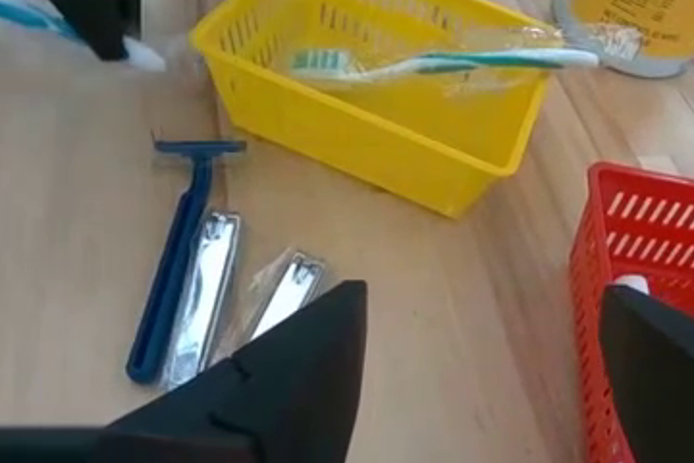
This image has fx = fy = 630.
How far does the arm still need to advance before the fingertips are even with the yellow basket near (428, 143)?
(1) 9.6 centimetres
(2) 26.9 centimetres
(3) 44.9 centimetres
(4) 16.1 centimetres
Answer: (4)
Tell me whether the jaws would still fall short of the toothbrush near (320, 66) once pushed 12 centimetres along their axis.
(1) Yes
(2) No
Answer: (1)
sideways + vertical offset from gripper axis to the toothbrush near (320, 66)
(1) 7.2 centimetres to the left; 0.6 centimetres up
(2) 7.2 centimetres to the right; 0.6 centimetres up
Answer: (1)
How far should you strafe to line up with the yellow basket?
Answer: 1.5 centimetres to the left.
